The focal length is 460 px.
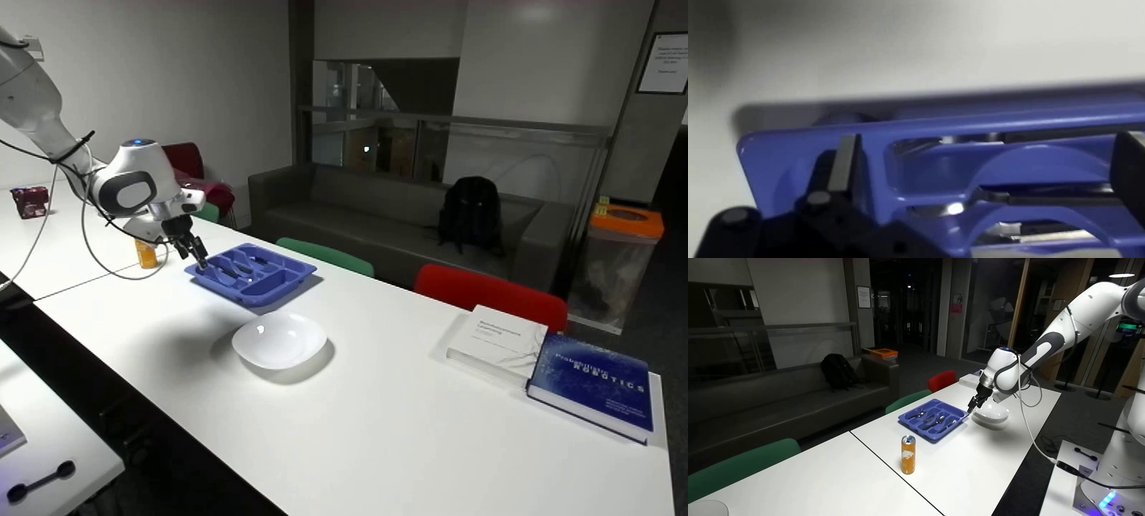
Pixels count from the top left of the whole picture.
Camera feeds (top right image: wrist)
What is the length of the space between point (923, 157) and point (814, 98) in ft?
0.296

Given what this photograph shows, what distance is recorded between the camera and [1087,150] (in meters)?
0.314

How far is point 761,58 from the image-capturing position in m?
0.307

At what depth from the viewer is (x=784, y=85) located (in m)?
0.321

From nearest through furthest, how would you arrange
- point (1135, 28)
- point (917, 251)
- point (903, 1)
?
1. point (917, 251)
2. point (903, 1)
3. point (1135, 28)

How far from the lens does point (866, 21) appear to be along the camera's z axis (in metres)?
0.293

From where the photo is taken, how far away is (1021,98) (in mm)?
342

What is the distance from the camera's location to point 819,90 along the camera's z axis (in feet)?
1.071

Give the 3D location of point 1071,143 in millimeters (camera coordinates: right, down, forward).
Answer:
(103, 9, 311)

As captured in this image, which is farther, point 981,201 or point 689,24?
point 981,201

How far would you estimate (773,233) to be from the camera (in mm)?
114

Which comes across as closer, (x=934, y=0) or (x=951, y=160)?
(x=934, y=0)

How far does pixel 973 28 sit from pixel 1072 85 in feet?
0.292

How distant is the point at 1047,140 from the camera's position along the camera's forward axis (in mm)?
310

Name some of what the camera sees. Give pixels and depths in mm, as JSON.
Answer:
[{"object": "tray", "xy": [1011, 122], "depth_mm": 272}]

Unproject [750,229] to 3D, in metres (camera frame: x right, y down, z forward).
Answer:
(-0.038, 0.023, 0.105)

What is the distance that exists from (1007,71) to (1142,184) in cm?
18.7

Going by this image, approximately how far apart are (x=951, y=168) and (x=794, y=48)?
134 millimetres
